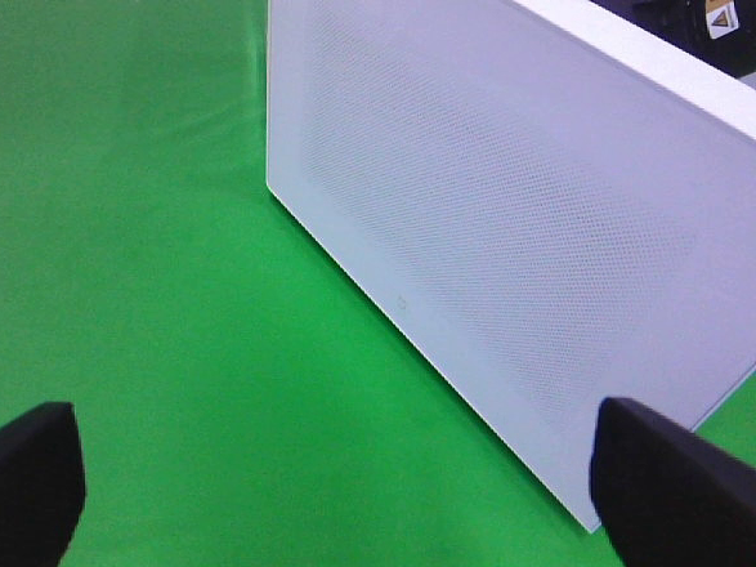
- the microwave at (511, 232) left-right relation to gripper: right
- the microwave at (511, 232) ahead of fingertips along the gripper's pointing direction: 7 in
